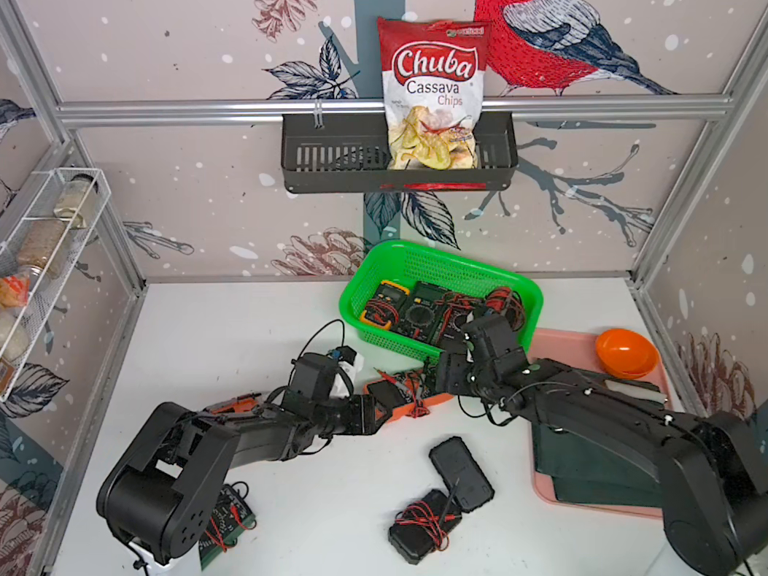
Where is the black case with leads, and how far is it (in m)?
(423, 526), 0.820 m
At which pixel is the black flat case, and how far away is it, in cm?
(463, 475), 88.7 cm
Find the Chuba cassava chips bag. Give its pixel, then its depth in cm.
(435, 117), 85.1 cm
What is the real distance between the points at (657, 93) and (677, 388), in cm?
56.4
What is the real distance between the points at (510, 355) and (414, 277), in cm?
50.8
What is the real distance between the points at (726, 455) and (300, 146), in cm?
78.5
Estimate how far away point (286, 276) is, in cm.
127.1
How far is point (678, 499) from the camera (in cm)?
47.8
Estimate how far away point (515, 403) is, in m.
0.672
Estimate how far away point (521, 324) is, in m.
1.060
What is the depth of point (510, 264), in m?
1.260
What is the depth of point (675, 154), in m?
1.072
